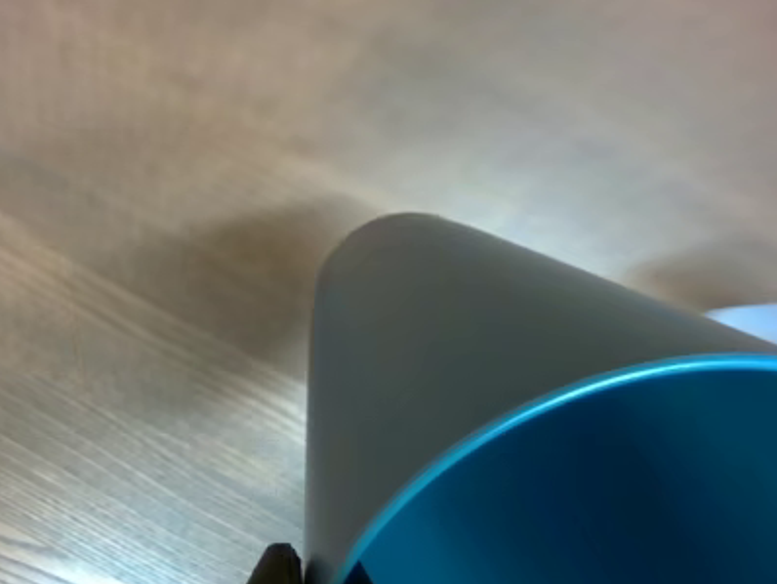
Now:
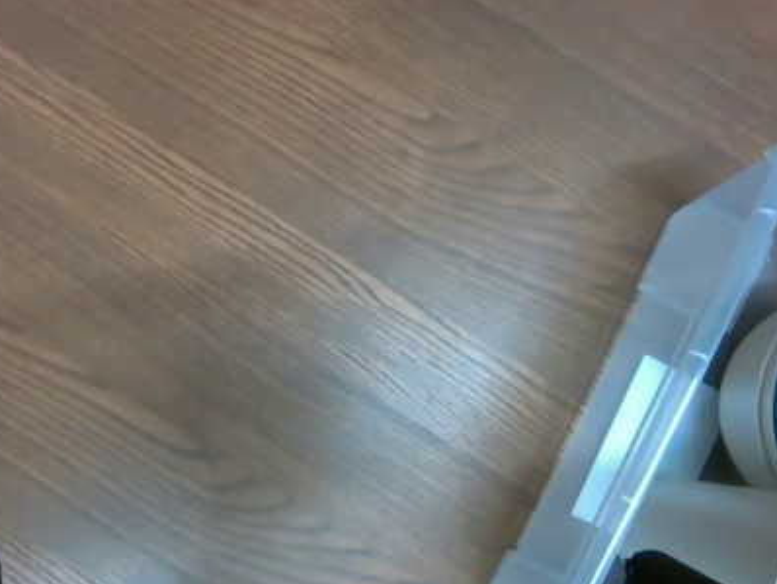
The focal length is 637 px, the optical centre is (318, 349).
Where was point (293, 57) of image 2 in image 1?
[241, 157]
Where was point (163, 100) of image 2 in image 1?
[88, 221]
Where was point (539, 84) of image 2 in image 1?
[536, 170]
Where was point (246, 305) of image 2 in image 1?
[209, 455]
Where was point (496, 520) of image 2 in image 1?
out of view
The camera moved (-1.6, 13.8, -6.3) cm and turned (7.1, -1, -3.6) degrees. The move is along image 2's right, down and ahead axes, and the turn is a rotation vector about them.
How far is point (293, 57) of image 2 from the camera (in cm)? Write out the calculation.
Same point in image 1: (241, 157)
Lens distortion: small
With the camera's turn undone = (241, 157) rotated by (-7.1, 1, 3.6) degrees = (264, 237)
Parallax in y = 237 − 57 = 180 px
Pixels from centre = 237 − 349 = -112 px
Depth = (focal length × move down − pixels from centre × move ahead) ÷ parallax = (637 × 13.8 − (-112) × (-6.3)) ÷ 180 = (8790.6 − 705.6) ÷ 180 = 8085 ÷ 180 = 44.9 cm
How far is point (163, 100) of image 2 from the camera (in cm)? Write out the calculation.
Same point in image 1: (88, 221)
Lens distortion: small
With the camera's turn undone = (88, 221) rotated by (-7.1, 1, 3.6) degrees = (110, 289)
Parallax in y = 289 − 100 = 189 px
Pixels from centre = 289 − 349 = -60 px
Depth = (focal length × move down − pixels from centre × move ahead) ÷ parallax = (637 × 13.8 − (-60) × (-6.3)) ÷ 189 = (8790.6 − 378) ÷ 189 = 8412.6 ÷ 189 = 44.5 cm
